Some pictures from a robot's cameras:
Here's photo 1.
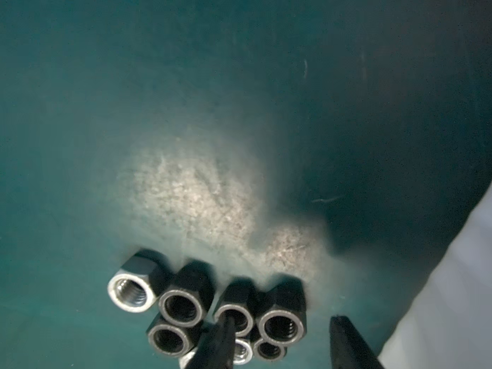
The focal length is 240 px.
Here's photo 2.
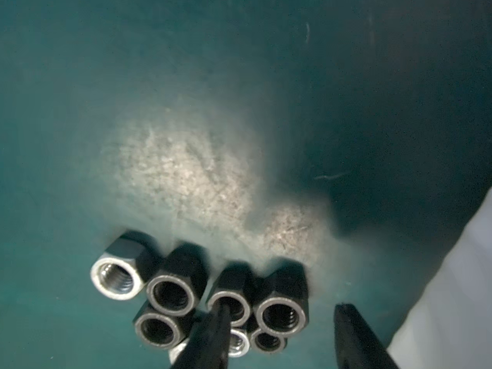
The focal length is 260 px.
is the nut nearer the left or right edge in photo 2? left
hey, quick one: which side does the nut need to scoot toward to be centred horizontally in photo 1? right
